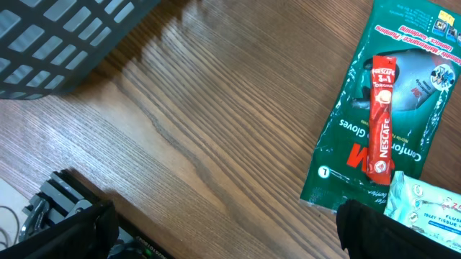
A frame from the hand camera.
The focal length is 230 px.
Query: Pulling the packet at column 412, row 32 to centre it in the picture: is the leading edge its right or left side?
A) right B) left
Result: B
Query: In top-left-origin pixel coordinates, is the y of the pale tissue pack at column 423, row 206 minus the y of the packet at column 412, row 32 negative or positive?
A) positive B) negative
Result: A
